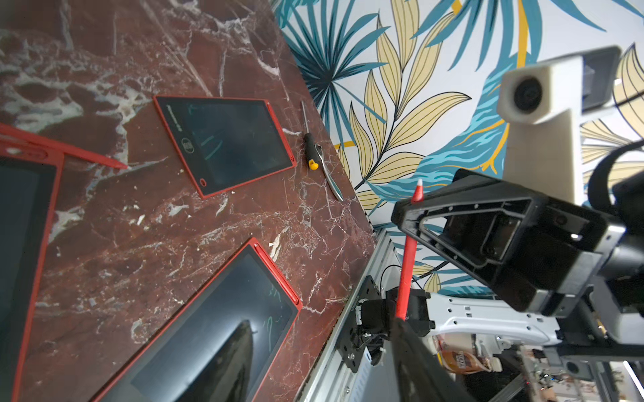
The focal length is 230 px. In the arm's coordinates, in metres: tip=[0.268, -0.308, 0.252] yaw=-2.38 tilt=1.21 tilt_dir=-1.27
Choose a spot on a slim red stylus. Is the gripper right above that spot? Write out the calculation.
Slim red stylus: at (407, 275)
Spot straight below the gripper: (142, 334)
Gap right in the picture ≈ 0.094 m
Gap up in the picture ≈ 0.035 m
Picture right, in the arm's axes = (cos(yaw), sin(yaw)) = (cos(-2.38), sin(-2.38)) = (-0.724, -0.690)
Picture up, in the arm's axes = (-sin(yaw), cos(yaw)) = (0.690, -0.724)
Move = gap right · picture right + gap up · picture up = 0.094 · (-0.724, -0.690) + 0.035 · (0.690, -0.724) = (-0.044, -0.090) m
New position = tip + move = (0.268, -0.308) + (-0.044, -0.090) = (0.224, -0.398) m
Length of the move = √((-0.044)² + (-0.090)²) = 0.100 m
Lined up (within 0.02 m)? 0.100 ≥ 0.02, so no
